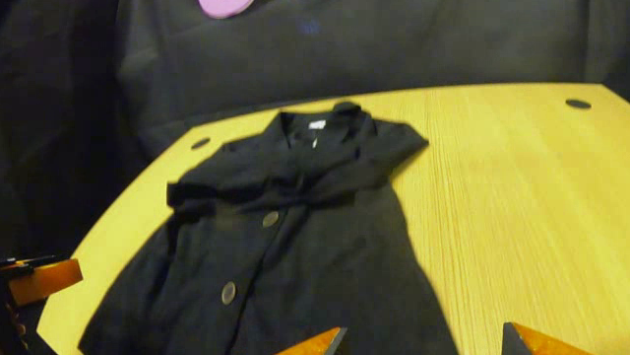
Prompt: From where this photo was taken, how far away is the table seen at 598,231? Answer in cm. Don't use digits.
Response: Twenty-two centimetres.

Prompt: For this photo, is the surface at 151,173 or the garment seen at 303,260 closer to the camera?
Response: The garment seen at 303,260.

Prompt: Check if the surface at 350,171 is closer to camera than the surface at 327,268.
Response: No.

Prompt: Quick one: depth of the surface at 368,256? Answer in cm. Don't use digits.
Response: Twenty-eight centimetres.

